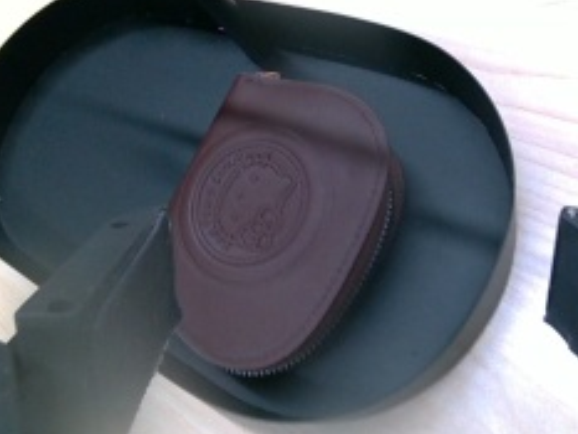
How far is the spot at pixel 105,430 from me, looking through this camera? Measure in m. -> The spot at pixel 105,430 sits about 0.073 m away.
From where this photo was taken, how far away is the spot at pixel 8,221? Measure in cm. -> Around 29.7 cm.
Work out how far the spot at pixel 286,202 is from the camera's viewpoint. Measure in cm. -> Roughly 19.3 cm from the viewpoint.
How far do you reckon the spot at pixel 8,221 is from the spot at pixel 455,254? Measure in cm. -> Around 23.6 cm, point to point.
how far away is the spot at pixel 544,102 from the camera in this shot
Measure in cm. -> 19.9 cm from the camera.
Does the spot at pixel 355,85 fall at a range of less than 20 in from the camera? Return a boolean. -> True
